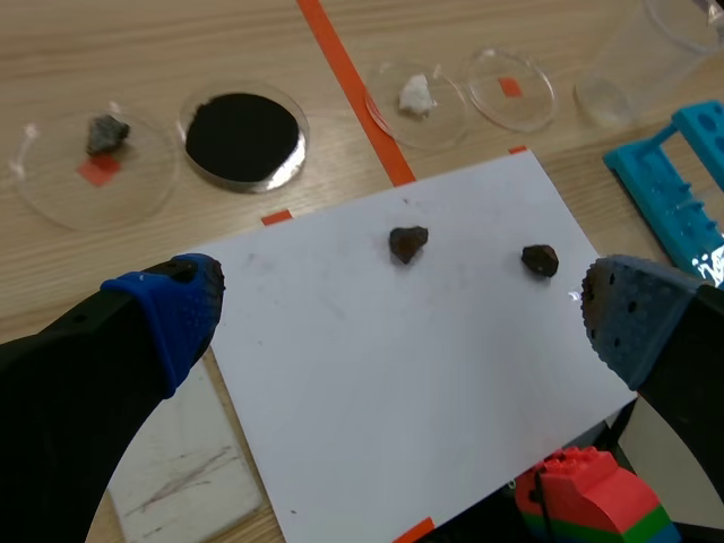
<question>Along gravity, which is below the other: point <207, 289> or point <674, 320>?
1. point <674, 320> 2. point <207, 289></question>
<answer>2</answer>
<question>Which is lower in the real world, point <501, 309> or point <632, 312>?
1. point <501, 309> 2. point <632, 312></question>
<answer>1</answer>
